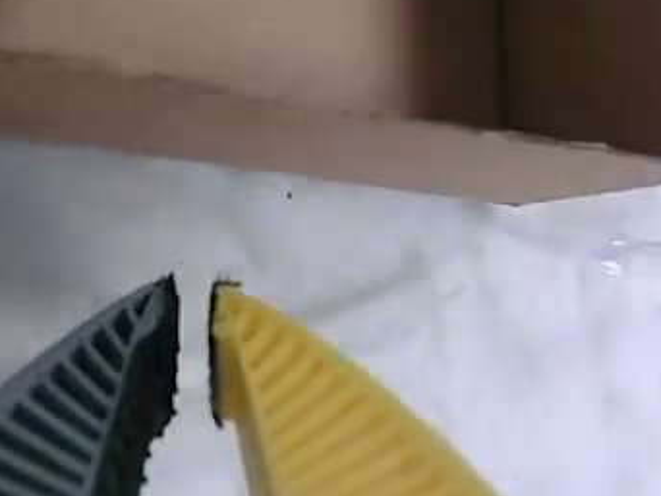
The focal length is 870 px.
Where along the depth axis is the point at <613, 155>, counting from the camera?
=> 141 mm
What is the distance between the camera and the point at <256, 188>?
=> 164 mm
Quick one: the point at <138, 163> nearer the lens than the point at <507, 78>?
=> yep
